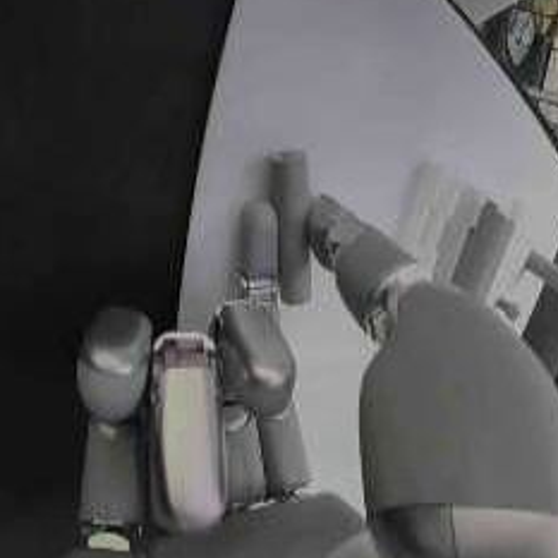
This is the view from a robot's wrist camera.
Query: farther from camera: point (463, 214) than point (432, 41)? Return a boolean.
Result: true
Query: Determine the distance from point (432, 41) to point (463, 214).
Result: about 9.0 centimetres
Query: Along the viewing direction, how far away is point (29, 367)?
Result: about 11.6 centimetres
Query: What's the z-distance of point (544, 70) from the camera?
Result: about 108.0 centimetres
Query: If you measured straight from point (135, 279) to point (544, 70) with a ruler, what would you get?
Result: about 179.9 centimetres
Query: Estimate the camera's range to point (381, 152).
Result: about 14.3 centimetres
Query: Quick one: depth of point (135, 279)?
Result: about 12.3 centimetres
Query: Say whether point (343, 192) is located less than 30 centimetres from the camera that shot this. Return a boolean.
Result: true
